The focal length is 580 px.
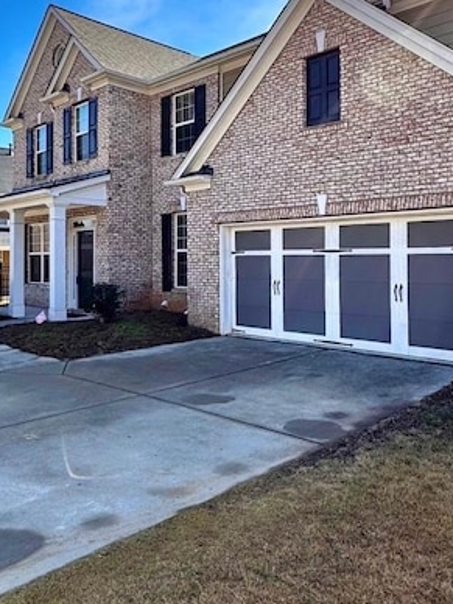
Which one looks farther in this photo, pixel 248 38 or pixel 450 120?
pixel 248 38

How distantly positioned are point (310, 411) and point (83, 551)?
374 cm

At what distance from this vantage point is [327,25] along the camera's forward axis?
34.1 feet

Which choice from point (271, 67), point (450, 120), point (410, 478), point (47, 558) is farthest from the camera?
point (271, 67)

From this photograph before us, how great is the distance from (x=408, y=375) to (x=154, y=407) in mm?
3811

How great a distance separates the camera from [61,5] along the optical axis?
18.1m

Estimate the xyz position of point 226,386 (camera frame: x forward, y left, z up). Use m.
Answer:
(8.58, -0.02, -1.17)

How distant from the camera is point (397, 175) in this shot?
31.4ft

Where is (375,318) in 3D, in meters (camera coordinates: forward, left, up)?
(10.36, -2.68, -0.25)

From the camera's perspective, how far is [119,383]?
9.01 meters

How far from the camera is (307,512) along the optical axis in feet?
14.8

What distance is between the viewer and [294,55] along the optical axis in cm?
1100

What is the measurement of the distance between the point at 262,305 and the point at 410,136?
4760mm

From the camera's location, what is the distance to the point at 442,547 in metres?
3.93

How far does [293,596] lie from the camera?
11.3ft

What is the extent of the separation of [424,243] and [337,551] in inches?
264

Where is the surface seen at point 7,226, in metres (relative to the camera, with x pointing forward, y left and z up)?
(27.76, 10.20, 3.67)

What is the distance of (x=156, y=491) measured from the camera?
16.7ft

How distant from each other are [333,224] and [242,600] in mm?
8218

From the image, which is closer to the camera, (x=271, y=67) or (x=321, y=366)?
(x=321, y=366)

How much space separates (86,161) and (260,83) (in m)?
7.55

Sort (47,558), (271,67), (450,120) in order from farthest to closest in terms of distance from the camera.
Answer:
(271,67) → (450,120) → (47,558)

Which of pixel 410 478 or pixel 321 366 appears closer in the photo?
pixel 410 478
